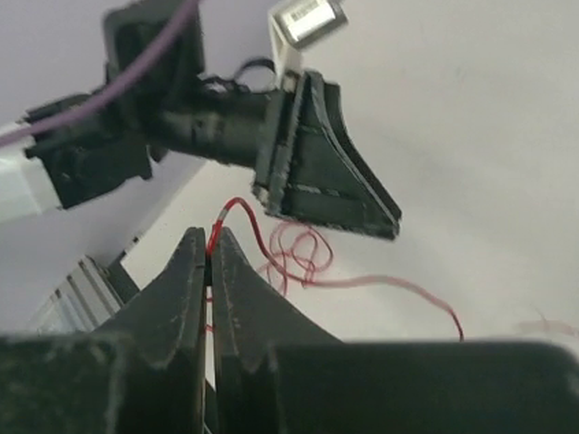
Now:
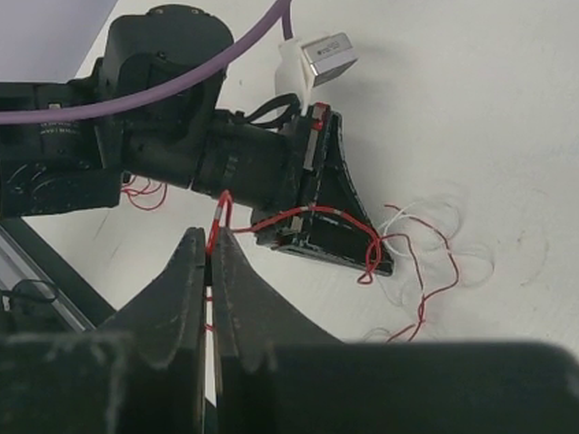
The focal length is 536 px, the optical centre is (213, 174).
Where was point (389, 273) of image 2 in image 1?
moved
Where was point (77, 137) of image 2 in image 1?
moved
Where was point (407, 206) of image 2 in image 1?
hidden
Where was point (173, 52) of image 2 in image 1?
moved
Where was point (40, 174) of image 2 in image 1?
moved
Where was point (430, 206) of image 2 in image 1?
hidden
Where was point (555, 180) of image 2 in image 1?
out of view
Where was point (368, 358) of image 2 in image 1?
on the gripper
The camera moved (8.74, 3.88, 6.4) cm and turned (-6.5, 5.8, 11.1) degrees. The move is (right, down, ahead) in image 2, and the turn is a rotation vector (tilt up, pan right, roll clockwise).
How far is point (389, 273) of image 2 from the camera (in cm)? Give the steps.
Match in image 1: it moved, so can't triangulate
Depth by eye ≈ 38.4 cm
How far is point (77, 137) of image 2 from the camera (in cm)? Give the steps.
Match in image 1: it moved, so can't triangulate
Depth by eye ≈ 32.9 cm
